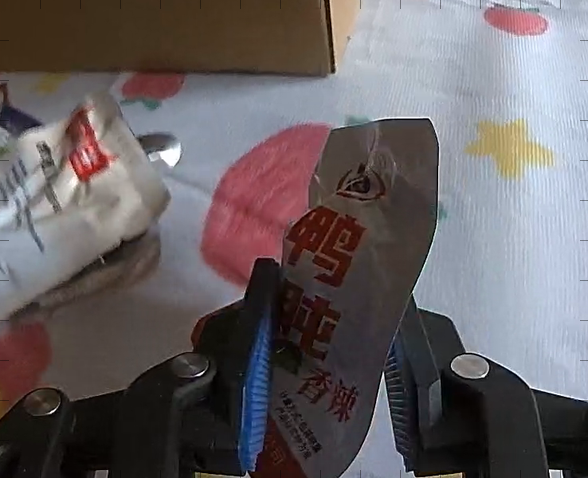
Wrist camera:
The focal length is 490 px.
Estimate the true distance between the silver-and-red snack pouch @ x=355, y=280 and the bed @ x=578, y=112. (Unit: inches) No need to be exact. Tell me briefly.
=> As the crow flies, the silver-and-red snack pouch @ x=355, y=280 to the bed @ x=578, y=112 is 5 inches.
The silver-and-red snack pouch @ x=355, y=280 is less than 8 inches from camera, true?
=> yep
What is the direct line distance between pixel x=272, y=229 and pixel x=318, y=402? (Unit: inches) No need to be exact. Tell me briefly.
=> Taking depth into account, pixel x=272, y=229 and pixel x=318, y=402 are 3 inches apart.
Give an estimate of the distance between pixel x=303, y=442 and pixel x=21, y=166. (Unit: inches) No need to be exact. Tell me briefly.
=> Pixel x=303, y=442 and pixel x=21, y=166 are 6 inches apart.
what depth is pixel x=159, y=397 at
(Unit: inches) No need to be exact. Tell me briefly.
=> Pixel x=159, y=397 has a depth from the camera of 3 inches.
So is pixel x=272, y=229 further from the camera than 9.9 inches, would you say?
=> nope
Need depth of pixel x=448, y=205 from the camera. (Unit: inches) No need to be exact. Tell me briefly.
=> Looking through the camera, pixel x=448, y=205 is about 6 inches away.
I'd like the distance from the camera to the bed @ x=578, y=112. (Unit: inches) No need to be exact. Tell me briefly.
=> Looking through the camera, the bed @ x=578, y=112 is about 7 inches away.
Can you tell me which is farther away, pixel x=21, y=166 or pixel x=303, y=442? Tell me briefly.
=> Of pixel x=21, y=166 and pixel x=303, y=442, the one sitting further away is pixel x=21, y=166.
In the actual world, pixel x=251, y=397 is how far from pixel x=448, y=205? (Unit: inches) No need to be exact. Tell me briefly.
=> As the crow flies, pixel x=251, y=397 to pixel x=448, y=205 is 4 inches.
